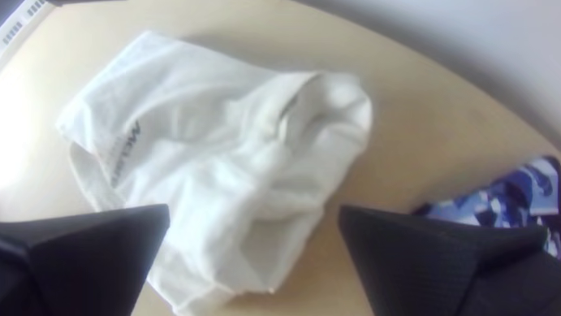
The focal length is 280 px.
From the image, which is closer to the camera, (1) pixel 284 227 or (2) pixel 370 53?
(1) pixel 284 227

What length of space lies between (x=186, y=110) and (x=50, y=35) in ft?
1.700

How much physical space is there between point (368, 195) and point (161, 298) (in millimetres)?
217

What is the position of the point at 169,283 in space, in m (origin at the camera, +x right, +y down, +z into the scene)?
(-0.086, 0.102, 0.193)

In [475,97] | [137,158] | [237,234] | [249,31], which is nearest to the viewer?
[237,234]

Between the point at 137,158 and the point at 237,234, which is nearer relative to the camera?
the point at 237,234

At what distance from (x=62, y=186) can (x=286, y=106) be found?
0.299 m

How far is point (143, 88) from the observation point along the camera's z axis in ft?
0.695

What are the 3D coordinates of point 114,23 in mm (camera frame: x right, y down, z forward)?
(-285, -232, 378)

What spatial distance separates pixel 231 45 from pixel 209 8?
0.096 m

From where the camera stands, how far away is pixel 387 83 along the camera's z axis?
28.9cm

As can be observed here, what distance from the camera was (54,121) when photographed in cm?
31.3

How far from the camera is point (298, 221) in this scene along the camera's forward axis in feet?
0.671

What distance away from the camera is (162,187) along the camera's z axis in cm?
18.3

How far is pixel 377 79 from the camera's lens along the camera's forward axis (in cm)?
29.2

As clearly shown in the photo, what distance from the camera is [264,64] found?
1.016 feet

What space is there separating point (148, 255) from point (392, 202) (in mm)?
216

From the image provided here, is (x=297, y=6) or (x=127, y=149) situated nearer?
(x=127, y=149)

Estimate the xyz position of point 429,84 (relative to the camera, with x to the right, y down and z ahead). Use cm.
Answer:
(17.6, -8.2, 28.4)

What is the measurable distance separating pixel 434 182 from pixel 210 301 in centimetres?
22.8

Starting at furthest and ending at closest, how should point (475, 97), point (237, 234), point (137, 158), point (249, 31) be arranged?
1. point (249, 31)
2. point (475, 97)
3. point (137, 158)
4. point (237, 234)

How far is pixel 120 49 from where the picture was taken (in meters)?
0.348

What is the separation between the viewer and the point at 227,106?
213 mm
